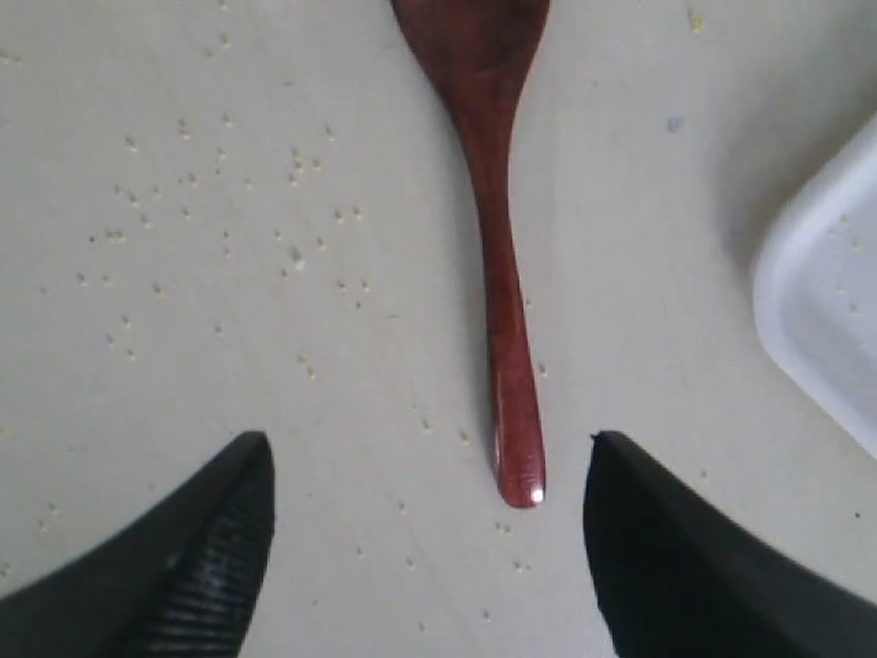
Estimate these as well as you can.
[request] How far from the tips of my gripper is the spoon at 473,47?
[reply] 11.0 centimetres.
